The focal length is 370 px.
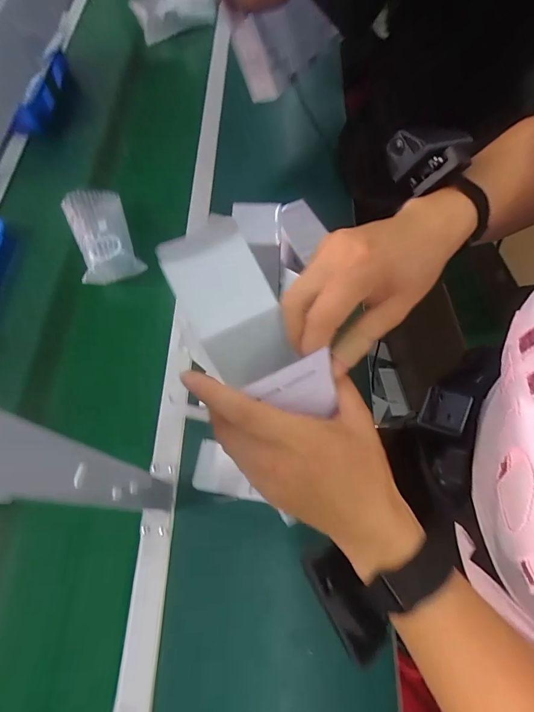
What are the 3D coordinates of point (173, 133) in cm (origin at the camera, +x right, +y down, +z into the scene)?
(-33.9, -80.5, 134.1)

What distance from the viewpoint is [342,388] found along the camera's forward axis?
0.853 ft

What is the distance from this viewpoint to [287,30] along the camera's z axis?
0.575 meters

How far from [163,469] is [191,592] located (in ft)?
0.598

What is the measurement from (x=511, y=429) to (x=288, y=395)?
0.440ft

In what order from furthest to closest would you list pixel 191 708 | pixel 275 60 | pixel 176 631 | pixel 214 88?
pixel 214 88 → pixel 275 60 → pixel 176 631 → pixel 191 708

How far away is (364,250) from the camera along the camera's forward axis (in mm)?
215

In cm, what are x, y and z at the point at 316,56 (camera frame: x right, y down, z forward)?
(9.2, -56.4, 69.8)

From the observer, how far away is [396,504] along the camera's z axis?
244mm

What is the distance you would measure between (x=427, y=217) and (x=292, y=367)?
0.465ft

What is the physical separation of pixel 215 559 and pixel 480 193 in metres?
0.573

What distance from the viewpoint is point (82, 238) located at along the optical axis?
2.114ft

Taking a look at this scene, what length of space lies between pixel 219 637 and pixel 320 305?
522mm

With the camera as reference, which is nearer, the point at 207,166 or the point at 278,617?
the point at 278,617

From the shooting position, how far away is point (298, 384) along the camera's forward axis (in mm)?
248

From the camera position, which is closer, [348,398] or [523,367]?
[523,367]

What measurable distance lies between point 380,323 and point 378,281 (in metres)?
0.033

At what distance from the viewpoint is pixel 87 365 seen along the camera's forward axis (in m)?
1.141

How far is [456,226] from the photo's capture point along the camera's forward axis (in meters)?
0.259

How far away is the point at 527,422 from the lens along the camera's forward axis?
0.674 feet

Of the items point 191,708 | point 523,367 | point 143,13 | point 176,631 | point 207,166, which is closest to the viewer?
point 523,367

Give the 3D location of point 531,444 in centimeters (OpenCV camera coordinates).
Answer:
(14.2, 4.7, 19.9)

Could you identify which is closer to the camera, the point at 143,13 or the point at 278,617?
the point at 278,617
